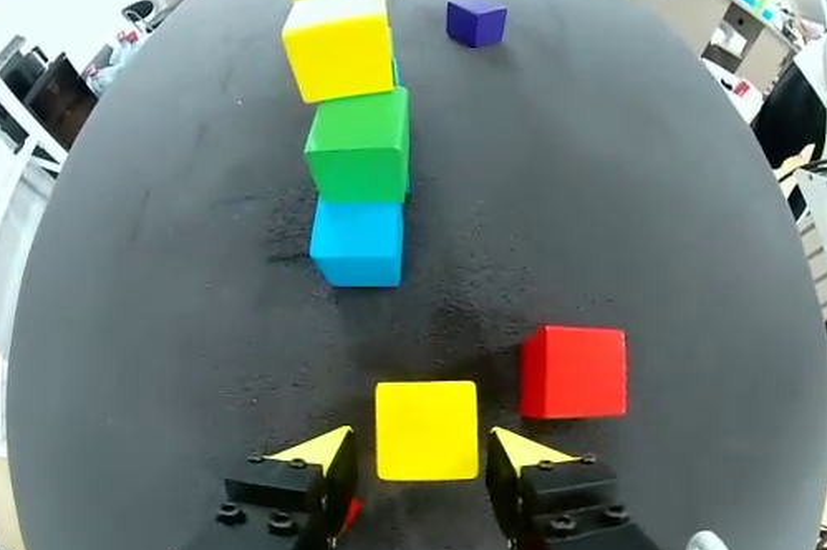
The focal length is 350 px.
To approach the solid red cube @ (574,373) from the side away from the small glossy yellow cube @ (426,429), do I come in from the left or right, in the camera view?
Answer: right
If the small glossy yellow cube @ (426,429) were pushed toward the right edge of the photo, would it get horizontally farther from the solid red cube @ (574,373)?
Answer: no
